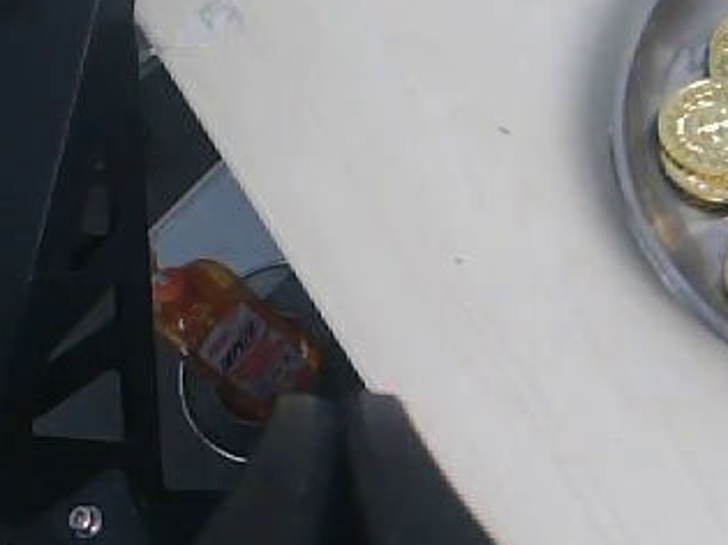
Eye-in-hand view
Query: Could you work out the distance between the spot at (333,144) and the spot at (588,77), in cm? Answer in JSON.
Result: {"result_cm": 9.1}
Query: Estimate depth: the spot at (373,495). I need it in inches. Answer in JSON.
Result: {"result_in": 3.8}
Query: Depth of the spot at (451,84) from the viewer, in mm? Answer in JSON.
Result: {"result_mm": 398}
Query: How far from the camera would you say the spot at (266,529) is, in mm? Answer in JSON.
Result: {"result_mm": 90}
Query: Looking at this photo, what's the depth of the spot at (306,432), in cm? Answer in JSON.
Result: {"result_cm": 10.7}
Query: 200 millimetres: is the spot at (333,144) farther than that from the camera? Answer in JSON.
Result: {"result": true}
